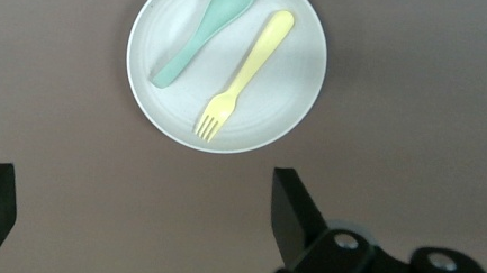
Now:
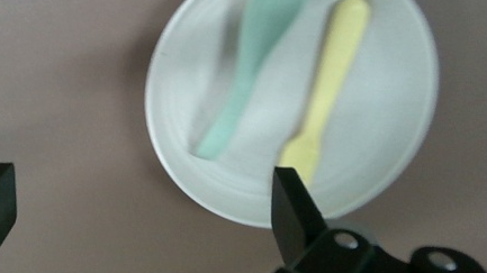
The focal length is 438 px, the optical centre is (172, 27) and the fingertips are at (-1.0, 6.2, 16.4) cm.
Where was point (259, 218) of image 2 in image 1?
[184, 140]
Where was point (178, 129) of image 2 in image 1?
[146, 61]
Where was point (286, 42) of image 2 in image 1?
[234, 25]
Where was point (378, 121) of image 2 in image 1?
[280, 101]
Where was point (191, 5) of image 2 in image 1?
out of view
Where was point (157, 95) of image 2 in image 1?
[139, 32]
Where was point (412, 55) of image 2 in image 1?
[314, 62]
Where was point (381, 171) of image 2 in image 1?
[271, 134]
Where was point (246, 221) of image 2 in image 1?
[175, 138]
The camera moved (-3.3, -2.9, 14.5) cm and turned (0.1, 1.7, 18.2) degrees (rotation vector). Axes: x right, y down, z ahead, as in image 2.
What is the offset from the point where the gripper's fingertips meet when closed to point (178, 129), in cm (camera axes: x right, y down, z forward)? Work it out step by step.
Match in image 1: (146, 61)
Lens distortion: small
Corrected for the turn = (146, 61) rotated by (-0.1, -1.7, -18.2) degrees = (145, 70)
Shift in y = 70 - 129 = -59 px
Pixels from centre = 70 - 27 = 43 px
Depth = (focal length * move down - pixels from centre * move ahead) / shift = (438 * (-2.9) - 43 * 14.5) / (-59) = (-1270.2 - 623.5) / (-59) = -1893.7 / (-59) = 32.1 cm
Right of the camera = (x - centre x) * depth / focal length = (178 - 172) * 32.1 / 438 = 0.4 cm
Down from the camera = (y - centre y) * depth / focal length = (129 - 27) * 32.1 / 438 = 7.5 cm
Offset = (right, down, depth) - fingertips = (0.4, 7.5, 32.1) - (-1.0, 6.2, 16.4) = (1.4, 1.3, 15.7) cm
Would closing now pinch that exact spot? no
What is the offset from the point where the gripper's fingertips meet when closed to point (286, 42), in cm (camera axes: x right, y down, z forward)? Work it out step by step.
Match in image 1: (234, 25)
Lens distortion: small
Corrected for the turn = (234, 25) rotated by (-0.1, -1.7, -18.2) degrees = (217, 9)
Shift in x = 217 - 286 = -69 px
Pixels from centre = 217 - 172 = 45 px
Depth = (focal length * move right - pixels from centre * move ahead) / shift = (438 * (-3.3) - 45 * 14.5) / (-69) = (-1445.4 - 652.5) / (-69) = -2097.9 / (-69) = 30.4 cm
Right of the camera = (x - centre x) * depth / focal length = (286 - 172) * 30.4 / 438 = 7.9 cm
Down from the camera = (y - centre y) * depth / focal length = (42 - 27) * 30.4 / 438 = 1.0 cm
Offset = (right, down, depth) - fingertips = (7.9, 1.0, 30.4) - (-1.0, 6.2, 16.4) = (8.9, -5.2, 14.0) cm
Would closing now pinch that exact spot? no
